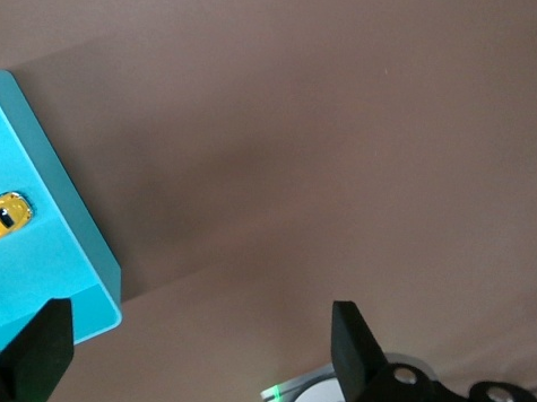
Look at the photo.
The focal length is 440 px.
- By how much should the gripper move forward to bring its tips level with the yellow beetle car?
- approximately 34.5cm
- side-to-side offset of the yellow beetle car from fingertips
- 25.9cm left
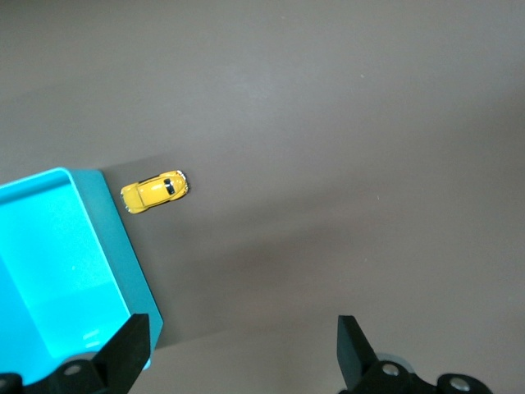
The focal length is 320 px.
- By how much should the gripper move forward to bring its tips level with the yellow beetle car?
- approximately 34.1cm
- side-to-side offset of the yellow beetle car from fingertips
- 14.2cm left
